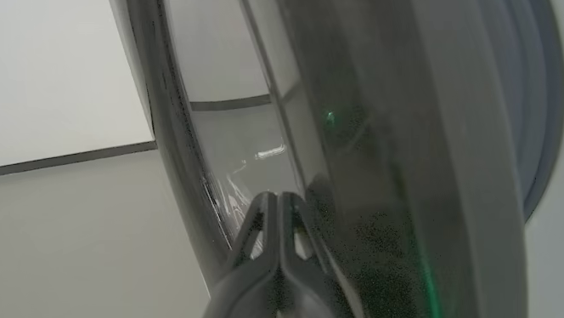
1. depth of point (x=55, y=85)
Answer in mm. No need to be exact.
1365 millimetres
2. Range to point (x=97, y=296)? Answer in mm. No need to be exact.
847 millimetres
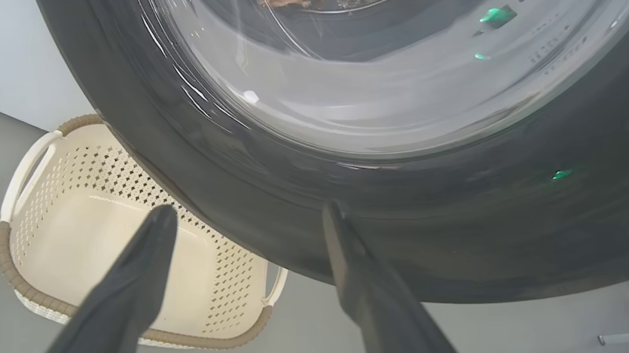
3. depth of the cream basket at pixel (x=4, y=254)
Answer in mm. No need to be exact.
259 millimetres
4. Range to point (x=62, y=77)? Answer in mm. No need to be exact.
358 millimetres
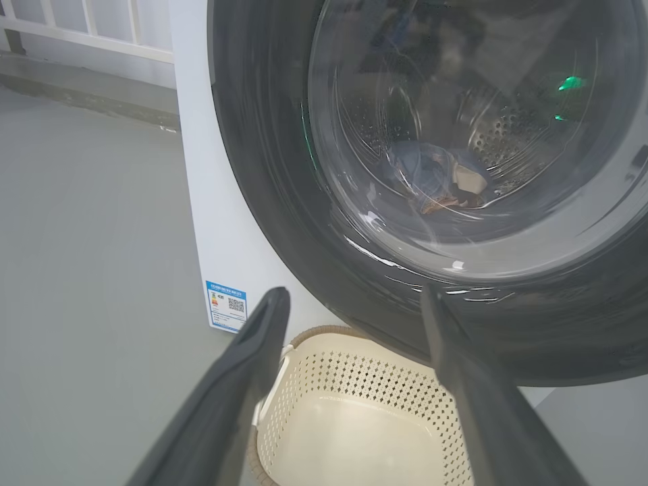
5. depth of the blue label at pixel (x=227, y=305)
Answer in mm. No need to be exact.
533 millimetres
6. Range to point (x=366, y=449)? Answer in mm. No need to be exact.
471 millimetres
